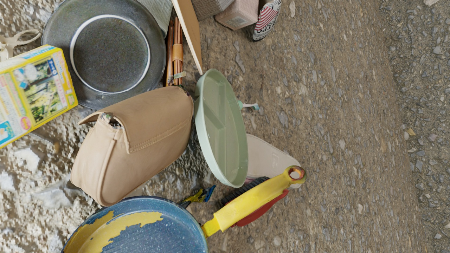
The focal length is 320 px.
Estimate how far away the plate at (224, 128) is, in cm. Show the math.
Edges: (208, 69), (233, 187)
Real size parallel to the image plane ≈ 23.1 cm
Size in the image = sqrt((233 - 208)^2 + (187 - 69)^2) = 121 px
Distance from the camera = focal length * real size / size in the image = 320 * 23.1 / 121 = 61.1 cm
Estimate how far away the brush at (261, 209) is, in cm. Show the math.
Edges: (231, 226), (285, 196)
Real size parallel to the image plane ≈ 13.2 cm
Size in the image = sqrt((285 - 231)^2 + (226 - 196)^2) = 62 px
Distance from the camera = focal length * real size / size in the image = 320 * 13.2 / 62 = 68.1 cm
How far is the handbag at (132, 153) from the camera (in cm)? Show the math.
Edges: (71, 182), (191, 96)
Real size parallel to the image plane ≈ 22.0 cm
Size in the image = sqrt((191 - 71)^2 + (182 - 96)^2) = 148 px
Distance from the camera = focal length * real size / size in the image = 320 * 22.0 / 148 = 47.6 cm
